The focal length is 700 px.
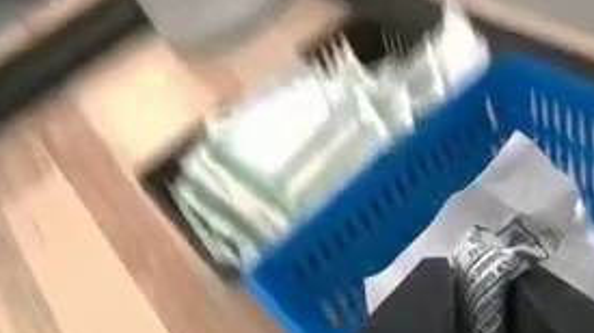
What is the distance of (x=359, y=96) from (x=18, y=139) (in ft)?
1.125

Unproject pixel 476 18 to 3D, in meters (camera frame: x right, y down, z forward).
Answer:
(0.107, -0.088, 0.404)

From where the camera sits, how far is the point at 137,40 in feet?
1.982

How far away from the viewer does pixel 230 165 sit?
346 mm

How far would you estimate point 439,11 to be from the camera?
0.424m

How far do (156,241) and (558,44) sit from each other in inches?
9.73

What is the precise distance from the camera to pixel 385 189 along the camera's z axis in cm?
29.8

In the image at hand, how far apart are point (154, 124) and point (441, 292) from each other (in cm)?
42.8

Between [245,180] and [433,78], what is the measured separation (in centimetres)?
10.1

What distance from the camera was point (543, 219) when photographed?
110mm

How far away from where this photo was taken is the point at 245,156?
0.342 meters

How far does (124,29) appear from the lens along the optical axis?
0.610 meters

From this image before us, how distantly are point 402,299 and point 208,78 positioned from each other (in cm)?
43.8

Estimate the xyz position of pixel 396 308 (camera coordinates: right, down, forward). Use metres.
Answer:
(0.012, 0.017, 0.085)

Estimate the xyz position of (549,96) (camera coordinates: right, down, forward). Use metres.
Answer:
(0.109, -0.030, 0.288)

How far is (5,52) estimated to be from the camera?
0.653 m

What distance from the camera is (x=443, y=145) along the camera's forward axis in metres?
0.305

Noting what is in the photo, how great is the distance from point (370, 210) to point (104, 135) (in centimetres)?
27.7
